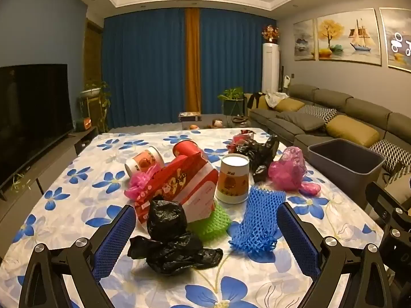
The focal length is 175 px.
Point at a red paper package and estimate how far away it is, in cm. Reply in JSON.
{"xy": [179, 188], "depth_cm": 26.5}
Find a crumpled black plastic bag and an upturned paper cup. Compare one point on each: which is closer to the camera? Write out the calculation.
Crumpled black plastic bag: at (170, 242), depth ≈ 19.9 cm
Upturned paper cup: at (232, 181), depth ≈ 32.0 cm
Compare the depths: 19.9 < 32.0
Closer: crumpled black plastic bag
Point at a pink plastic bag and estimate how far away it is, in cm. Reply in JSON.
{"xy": [287, 170], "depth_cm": 35.1}
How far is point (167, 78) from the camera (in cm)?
298.6
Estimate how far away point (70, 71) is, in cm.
151.9
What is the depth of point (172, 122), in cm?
333.0
